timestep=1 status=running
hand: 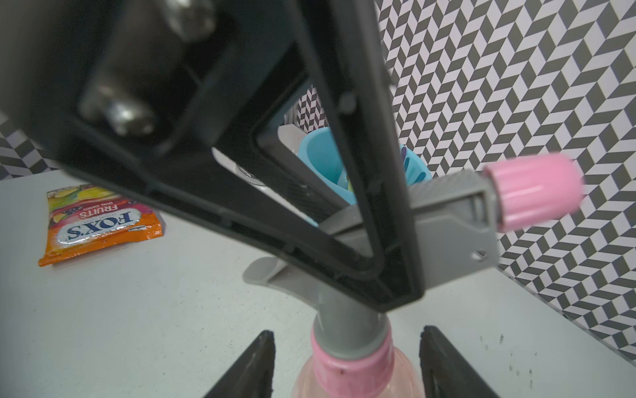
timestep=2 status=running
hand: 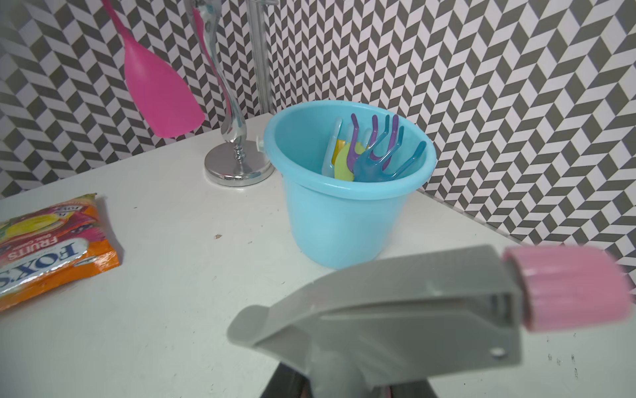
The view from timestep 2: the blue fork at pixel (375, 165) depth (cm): 30.9
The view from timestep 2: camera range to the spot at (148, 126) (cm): 51.4
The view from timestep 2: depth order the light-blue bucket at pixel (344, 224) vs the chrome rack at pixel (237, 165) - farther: chrome rack
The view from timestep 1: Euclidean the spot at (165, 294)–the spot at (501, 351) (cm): 55.5
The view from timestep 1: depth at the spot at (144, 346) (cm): 27.6
